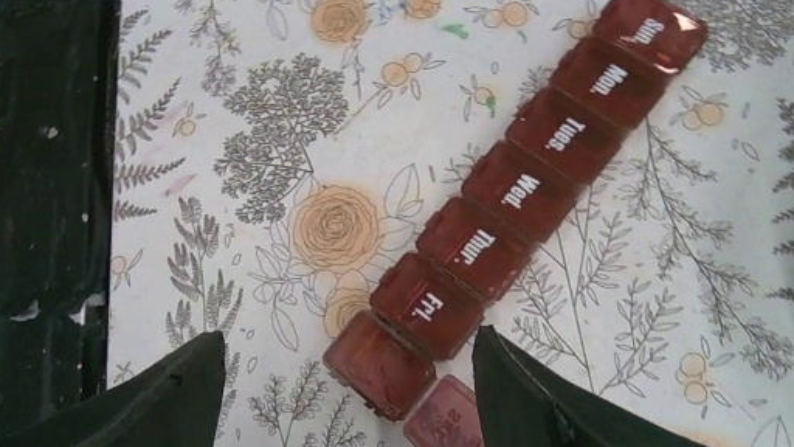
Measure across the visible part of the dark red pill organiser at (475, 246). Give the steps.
Physical span: about 19.6 cm
Opposite edges: (392, 419), (694, 19)
Span in the image = sqrt((694 - 392)^2 + (419 - 19)^2) = 501 px
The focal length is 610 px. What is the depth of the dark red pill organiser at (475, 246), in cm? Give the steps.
Depth = focal length * physical span / span in the image = 610 * 19.6 / 501 = 23.9 cm
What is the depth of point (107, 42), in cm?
31.6
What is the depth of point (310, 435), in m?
0.251
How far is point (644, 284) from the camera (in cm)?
24.1
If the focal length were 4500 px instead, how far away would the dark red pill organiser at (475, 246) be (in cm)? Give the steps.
Depth = focal length * physical span / span in the image = 4500 * 19.6 / 501 = 176.0 cm
